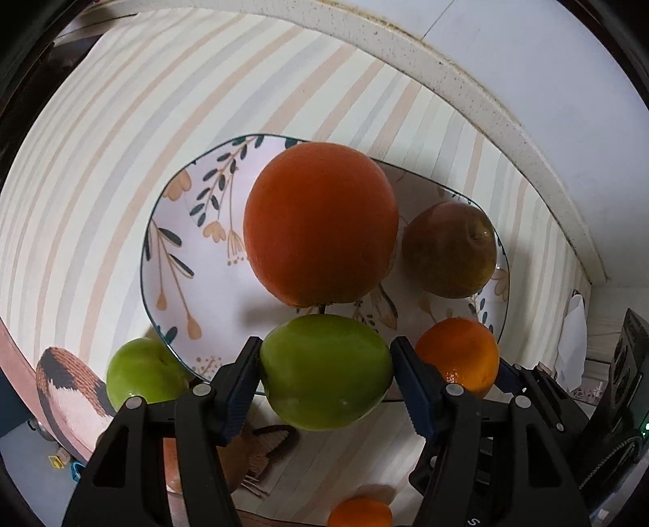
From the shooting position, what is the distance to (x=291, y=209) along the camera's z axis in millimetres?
89

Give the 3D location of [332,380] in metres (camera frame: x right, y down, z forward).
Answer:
(0.002, 0.038, 0.083)

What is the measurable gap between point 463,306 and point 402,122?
6.71 inches

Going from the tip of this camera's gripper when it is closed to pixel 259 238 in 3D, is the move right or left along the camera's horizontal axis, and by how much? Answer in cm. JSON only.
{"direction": "left", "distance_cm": 2.6}

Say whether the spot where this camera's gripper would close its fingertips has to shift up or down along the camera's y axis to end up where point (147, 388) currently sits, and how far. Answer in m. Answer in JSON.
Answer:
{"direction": "down", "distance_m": 0.027}

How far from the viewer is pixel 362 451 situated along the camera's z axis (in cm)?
17.2

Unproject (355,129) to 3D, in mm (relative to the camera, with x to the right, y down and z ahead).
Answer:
(23, -119, 177)

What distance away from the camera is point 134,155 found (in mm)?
138

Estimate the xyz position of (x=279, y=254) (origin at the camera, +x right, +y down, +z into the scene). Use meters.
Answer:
(-0.018, -0.008, 0.095)

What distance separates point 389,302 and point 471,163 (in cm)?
17.2

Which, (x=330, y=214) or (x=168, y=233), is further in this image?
(x=168, y=233)

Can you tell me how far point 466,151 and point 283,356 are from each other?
25.4 centimetres

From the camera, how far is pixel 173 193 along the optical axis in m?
0.123

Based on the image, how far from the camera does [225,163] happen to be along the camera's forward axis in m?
0.135

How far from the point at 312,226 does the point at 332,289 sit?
2.8cm

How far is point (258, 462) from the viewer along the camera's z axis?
153mm

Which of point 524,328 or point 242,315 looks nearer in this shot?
point 242,315

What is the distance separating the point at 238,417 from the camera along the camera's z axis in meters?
0.072

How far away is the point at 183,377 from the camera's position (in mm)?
122

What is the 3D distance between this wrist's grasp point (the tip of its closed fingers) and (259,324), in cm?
4.7

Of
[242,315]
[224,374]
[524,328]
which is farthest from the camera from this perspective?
[524,328]

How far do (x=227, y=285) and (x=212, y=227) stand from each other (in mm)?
38

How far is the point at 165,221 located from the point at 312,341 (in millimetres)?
113

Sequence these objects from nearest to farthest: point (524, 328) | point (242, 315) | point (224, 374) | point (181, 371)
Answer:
1. point (224, 374)
2. point (181, 371)
3. point (242, 315)
4. point (524, 328)

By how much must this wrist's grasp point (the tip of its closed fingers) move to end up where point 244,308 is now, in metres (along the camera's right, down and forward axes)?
(-0.051, -0.013, 0.019)

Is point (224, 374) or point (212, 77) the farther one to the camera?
point (212, 77)

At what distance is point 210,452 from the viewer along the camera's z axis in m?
0.046
